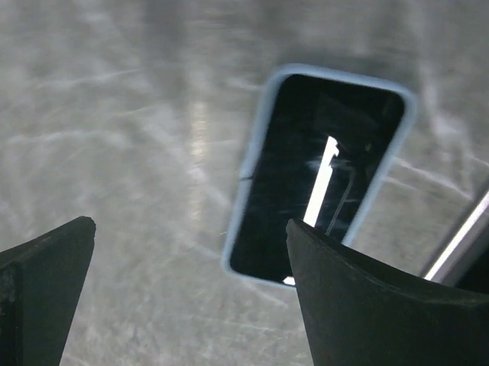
The side-to-side move that centers the gripper on the phone near (336, 116) is 3.0 inches to the right.
